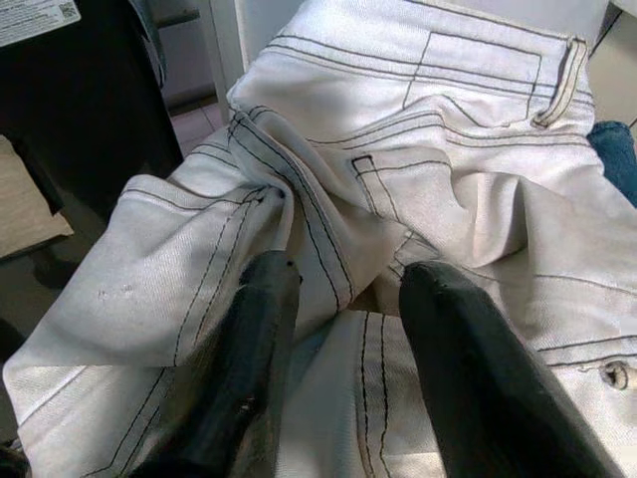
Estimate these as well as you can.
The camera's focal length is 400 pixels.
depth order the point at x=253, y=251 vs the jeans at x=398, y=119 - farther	jeans at x=398, y=119
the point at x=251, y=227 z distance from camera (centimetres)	14.7
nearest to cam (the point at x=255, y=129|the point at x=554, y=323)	point at x=554, y=323
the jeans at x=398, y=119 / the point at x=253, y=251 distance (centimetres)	9.4
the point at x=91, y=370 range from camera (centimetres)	14.7
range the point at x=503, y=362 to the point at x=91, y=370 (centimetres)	14.4
